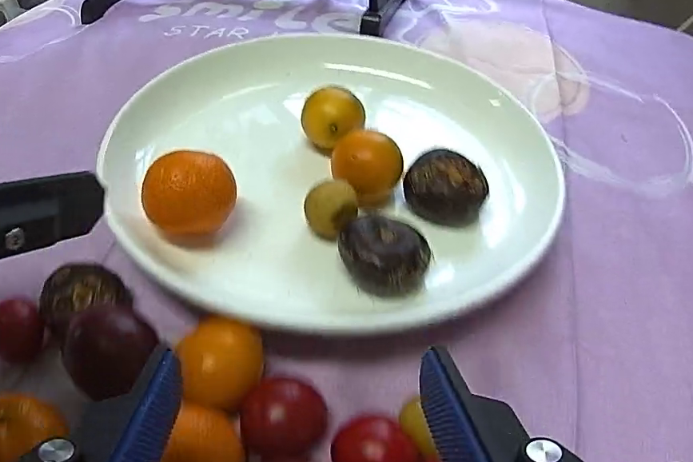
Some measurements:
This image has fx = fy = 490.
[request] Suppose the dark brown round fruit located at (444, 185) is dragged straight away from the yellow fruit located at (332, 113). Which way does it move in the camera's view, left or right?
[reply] right
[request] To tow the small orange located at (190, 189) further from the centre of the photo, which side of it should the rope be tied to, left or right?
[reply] left
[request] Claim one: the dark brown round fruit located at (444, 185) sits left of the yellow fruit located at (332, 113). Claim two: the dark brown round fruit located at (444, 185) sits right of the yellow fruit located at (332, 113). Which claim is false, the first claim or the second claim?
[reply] the first claim
